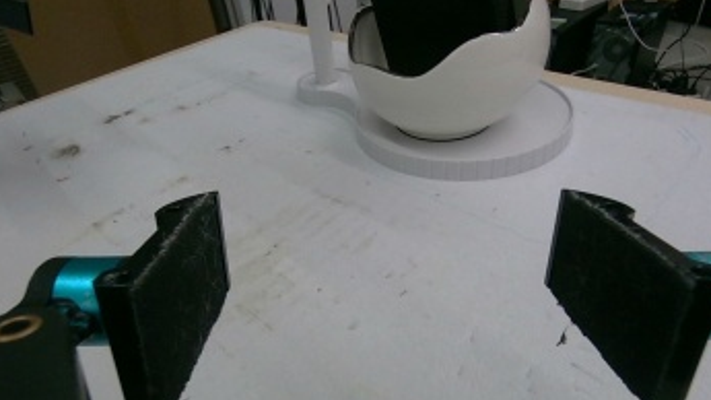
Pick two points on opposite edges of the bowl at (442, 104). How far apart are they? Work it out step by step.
Real span ≈ 12.1 cm
Opposite edges: (352, 76), (543, 64)
Span in the image = sqrt((543 - 352)^2 + (76 - 64)^2) = 191 px
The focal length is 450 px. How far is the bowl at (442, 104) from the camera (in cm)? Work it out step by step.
Distance from the camera = focal length * real span / span in the image = 450 * 12.1 / 191 = 28.5 cm
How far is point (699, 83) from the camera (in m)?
1.66
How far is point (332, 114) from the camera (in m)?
0.40
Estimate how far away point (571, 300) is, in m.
0.10
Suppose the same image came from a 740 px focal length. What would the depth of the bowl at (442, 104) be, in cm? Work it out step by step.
Distance from the camera = focal length * real span / span in the image = 740 * 12.1 / 191 = 46.9 cm
